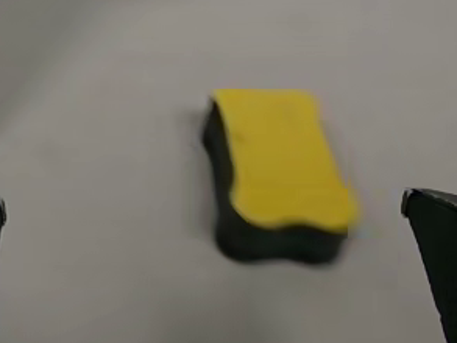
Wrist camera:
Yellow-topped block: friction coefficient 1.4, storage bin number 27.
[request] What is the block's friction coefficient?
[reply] 1.4
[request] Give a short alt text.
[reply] Yellow and black block on pale surface
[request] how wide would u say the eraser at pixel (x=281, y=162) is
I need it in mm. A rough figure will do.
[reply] 39
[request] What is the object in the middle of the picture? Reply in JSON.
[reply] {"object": "yellow and black block, likely an eraser or sponge"}
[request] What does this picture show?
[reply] A slightly blurry yellow and black block, which looks like a board eraser or sponge, lies on a plain pale surface, with dark gripper parts at the left and right edges.
